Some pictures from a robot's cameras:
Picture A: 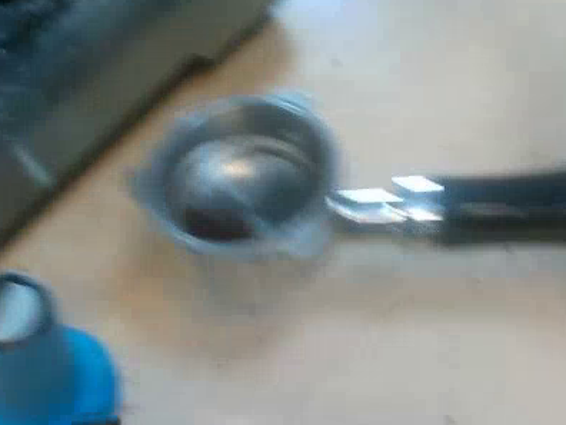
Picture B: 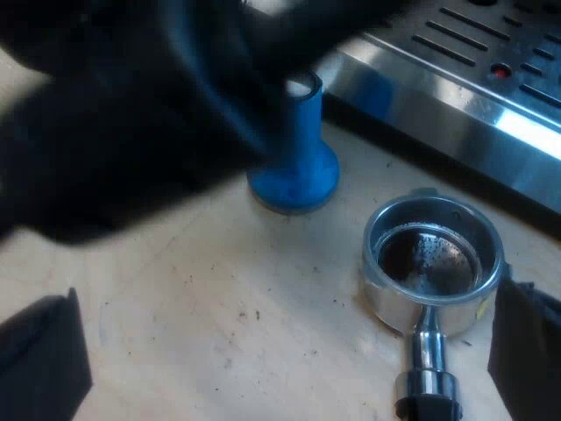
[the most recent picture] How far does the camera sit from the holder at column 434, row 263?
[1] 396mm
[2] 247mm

[2]

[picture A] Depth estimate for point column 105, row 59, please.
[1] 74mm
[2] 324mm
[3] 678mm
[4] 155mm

[2]

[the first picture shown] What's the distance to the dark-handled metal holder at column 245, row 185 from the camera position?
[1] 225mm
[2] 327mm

[2]

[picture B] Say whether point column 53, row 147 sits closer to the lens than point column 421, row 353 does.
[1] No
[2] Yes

[2]

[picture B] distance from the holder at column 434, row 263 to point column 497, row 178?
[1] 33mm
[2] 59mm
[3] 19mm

[2]

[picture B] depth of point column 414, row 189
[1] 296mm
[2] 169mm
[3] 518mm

[1]

